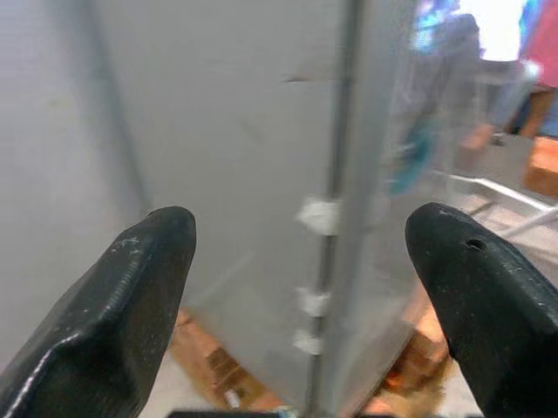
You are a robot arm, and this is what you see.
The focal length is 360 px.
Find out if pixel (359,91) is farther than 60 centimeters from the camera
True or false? false
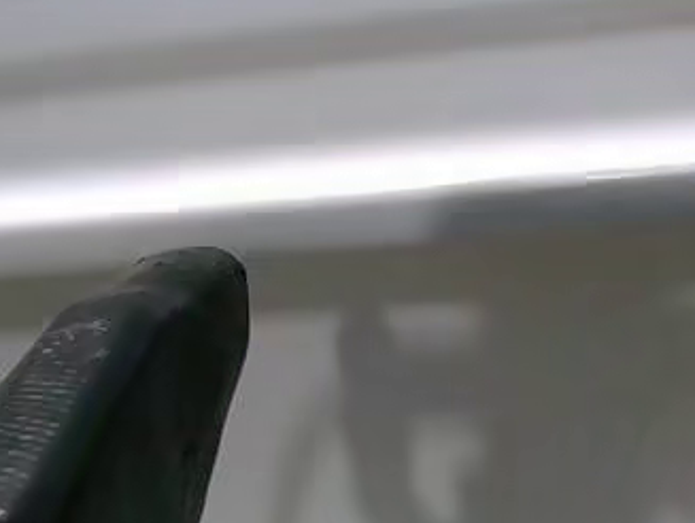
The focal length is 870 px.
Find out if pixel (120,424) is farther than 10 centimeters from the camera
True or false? false
